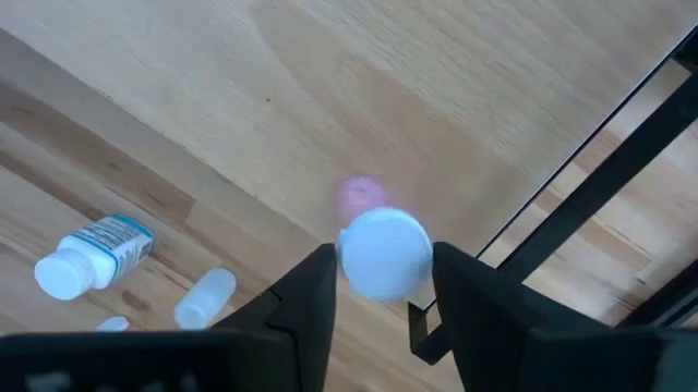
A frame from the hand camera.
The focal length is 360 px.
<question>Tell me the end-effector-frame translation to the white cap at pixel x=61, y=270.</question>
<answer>The arm brings its fingertips to the white cap at pixel x=61, y=270 by translating the gripper 245 mm left, 96 mm down and 142 mm forward.</answer>
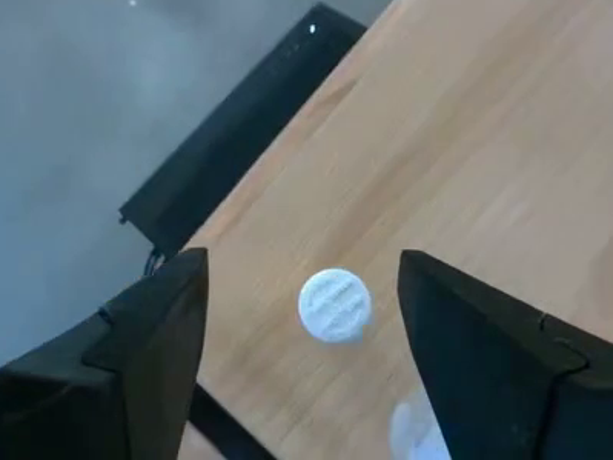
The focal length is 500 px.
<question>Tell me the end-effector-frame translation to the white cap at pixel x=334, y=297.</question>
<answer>The arm brings its fingertips to the white cap at pixel x=334, y=297 by translating the gripper 6 mm right, 13 mm down and 11 mm forward.</answer>
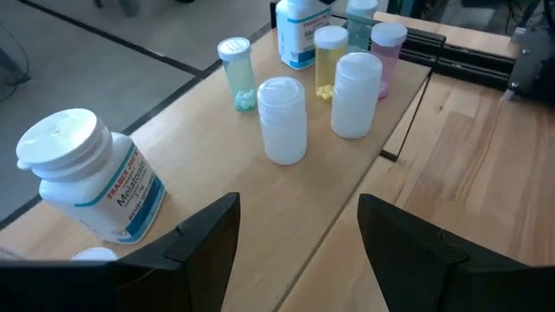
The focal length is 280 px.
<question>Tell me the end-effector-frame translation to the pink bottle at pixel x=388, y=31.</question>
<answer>The arm brings its fingertips to the pink bottle at pixel x=388, y=31 by translating the gripper 76 mm right, 74 mm up and 146 mm forward.</answer>
